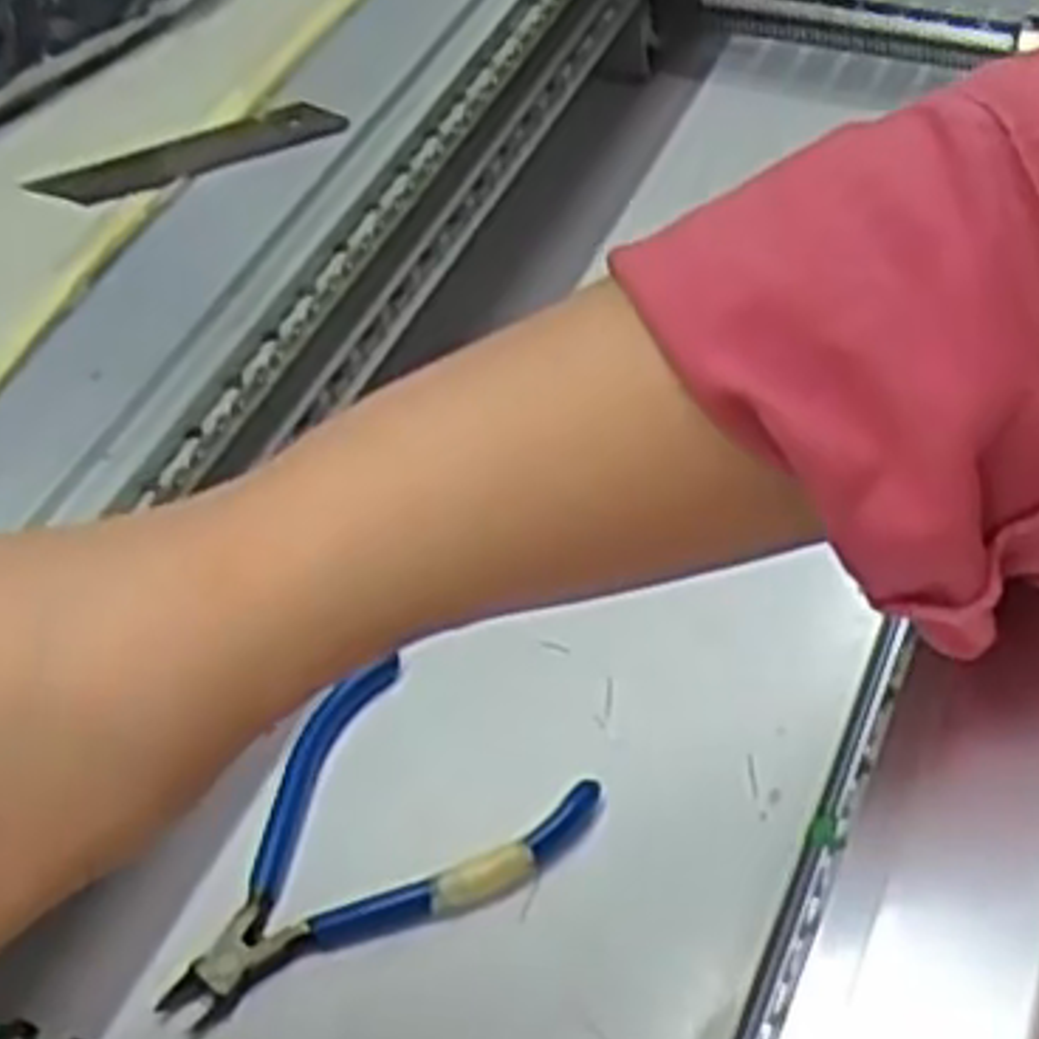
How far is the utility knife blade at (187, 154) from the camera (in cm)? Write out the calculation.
Edges: (46, 197), (335, 111)
Actual size ≈ 8.2 cm
Apparent size = √((335 − 46)² + (197 − 111)²) = 302 px
Focal length ≈ 1640 px
Depth = focal length × actual size ÷ apparent size = 1640 × 8.2 ÷ 302 = 44.5 cm
